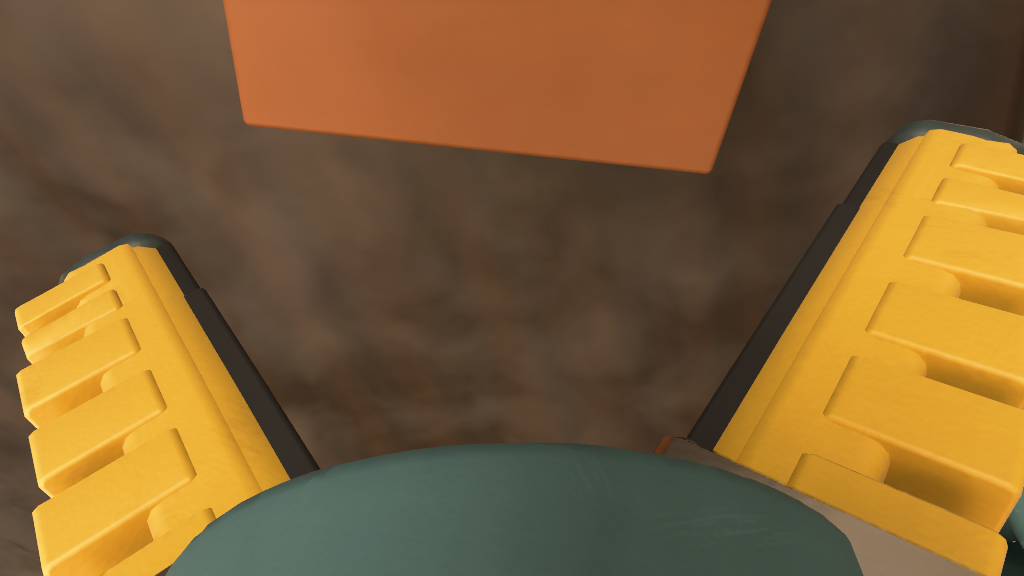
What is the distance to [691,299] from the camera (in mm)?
268

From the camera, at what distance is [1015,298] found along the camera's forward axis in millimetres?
72

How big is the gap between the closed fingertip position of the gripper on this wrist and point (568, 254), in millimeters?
138

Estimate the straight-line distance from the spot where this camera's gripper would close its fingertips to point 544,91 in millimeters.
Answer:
72

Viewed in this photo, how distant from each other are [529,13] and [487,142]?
0.036 meters

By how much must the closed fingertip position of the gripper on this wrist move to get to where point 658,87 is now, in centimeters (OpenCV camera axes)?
(3.6, -4.5, 5.5)

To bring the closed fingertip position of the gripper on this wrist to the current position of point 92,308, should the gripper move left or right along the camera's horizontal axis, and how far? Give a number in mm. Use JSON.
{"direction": "left", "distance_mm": 62}

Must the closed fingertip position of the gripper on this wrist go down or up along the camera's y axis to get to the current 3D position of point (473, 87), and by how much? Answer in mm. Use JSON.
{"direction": "up", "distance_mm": 46}

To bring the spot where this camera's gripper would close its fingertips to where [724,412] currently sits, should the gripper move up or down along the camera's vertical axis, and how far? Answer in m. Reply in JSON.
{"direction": "down", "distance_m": 0.019}

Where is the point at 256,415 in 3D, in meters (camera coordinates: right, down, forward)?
(-0.030, 0.015, 0.080)

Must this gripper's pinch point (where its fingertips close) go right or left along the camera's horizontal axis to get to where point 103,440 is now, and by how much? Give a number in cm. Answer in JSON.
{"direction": "left", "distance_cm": 4.8}

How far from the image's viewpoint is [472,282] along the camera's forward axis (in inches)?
10.41

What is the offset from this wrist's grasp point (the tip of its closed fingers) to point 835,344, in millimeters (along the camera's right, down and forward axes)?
(32, 12, -48)

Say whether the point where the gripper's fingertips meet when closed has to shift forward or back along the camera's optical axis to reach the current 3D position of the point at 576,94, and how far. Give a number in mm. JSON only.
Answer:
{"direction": "forward", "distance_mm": 56}

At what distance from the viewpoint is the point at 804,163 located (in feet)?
0.742

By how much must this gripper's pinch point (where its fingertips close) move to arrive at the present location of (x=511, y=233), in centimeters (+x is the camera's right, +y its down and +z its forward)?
(-0.1, -1.4, 13.0)

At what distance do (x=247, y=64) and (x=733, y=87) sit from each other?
124 mm

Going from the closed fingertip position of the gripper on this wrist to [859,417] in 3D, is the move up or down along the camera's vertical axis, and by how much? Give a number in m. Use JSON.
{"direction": "down", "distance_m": 0.018}

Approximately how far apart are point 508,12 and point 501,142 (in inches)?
1.37

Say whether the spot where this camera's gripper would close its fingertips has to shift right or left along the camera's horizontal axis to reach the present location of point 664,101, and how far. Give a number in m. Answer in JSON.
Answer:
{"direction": "right", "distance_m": 0.038}
